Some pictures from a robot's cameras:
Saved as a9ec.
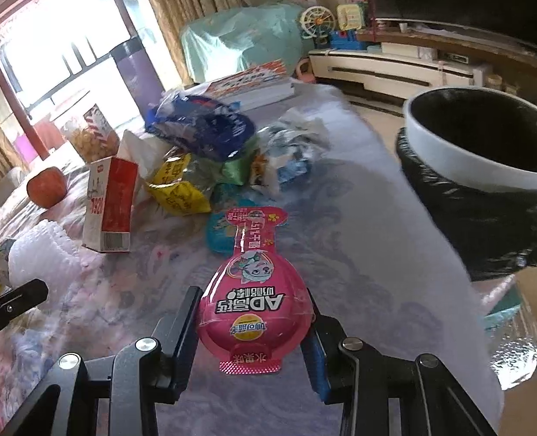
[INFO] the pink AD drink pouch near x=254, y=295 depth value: 0.09 m.
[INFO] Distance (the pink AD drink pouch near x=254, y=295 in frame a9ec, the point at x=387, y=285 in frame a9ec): 0.07 m.
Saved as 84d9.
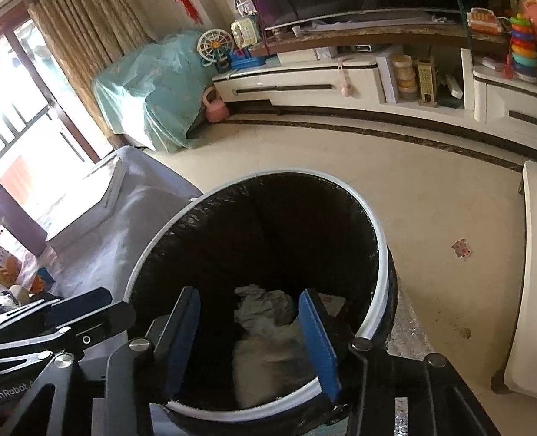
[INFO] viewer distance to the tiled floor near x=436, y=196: 0.71 m.
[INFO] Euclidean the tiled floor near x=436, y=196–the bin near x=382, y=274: 0.75 m.
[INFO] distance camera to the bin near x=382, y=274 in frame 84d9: 0.12 m.
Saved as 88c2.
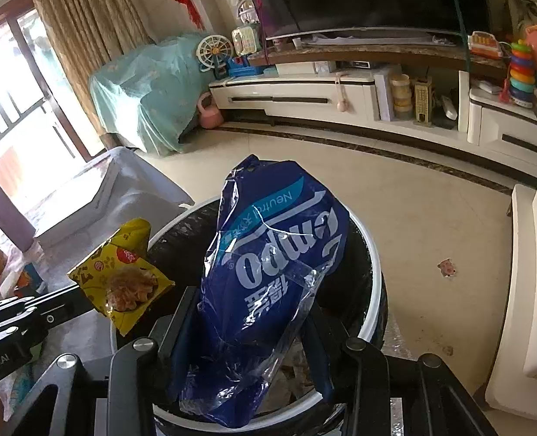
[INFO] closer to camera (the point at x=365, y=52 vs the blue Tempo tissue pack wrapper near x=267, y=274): The blue Tempo tissue pack wrapper near x=267, y=274.
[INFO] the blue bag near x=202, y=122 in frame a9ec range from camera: 0.17 m.
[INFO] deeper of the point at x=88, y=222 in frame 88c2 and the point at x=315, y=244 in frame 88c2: The point at x=88, y=222 in frame 88c2.
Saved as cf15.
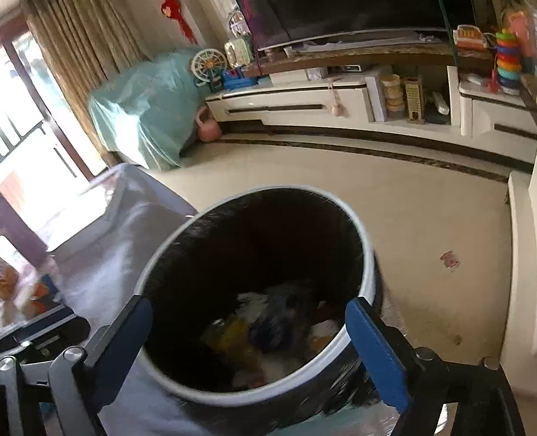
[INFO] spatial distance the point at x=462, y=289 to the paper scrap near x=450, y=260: 0.09 m.
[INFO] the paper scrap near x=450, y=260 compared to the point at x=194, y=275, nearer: The point at x=194, y=275.
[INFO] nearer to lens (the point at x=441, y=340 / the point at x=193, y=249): The point at x=193, y=249.
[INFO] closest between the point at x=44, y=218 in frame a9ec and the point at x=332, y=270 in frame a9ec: The point at x=332, y=270 in frame a9ec.
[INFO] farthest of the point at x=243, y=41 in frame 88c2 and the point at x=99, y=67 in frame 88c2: The point at x=99, y=67 in frame 88c2.
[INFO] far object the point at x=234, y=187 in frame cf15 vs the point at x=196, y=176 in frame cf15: The point at x=196, y=176 in frame cf15.
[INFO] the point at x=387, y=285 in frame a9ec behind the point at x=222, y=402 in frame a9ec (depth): 0.02 m.
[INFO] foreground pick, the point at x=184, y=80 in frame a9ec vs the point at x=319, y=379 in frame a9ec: The point at x=319, y=379 in frame a9ec.
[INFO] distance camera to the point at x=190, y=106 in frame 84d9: 1.51 m.
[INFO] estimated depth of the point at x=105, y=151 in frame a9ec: 0.42 m.
